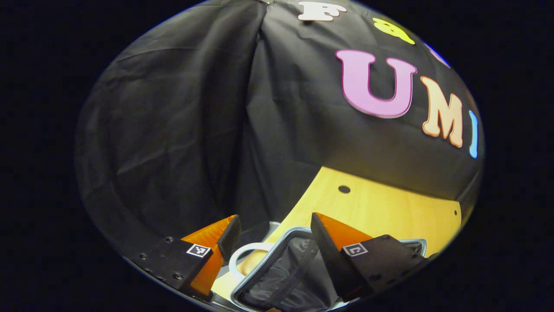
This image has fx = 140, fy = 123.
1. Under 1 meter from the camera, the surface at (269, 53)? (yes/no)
Yes
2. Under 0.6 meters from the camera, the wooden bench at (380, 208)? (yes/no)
Yes
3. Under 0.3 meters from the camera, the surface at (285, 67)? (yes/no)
No
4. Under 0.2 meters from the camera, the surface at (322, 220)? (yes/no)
Yes
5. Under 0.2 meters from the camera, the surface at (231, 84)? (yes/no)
No
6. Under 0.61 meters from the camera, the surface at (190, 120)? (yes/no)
Yes
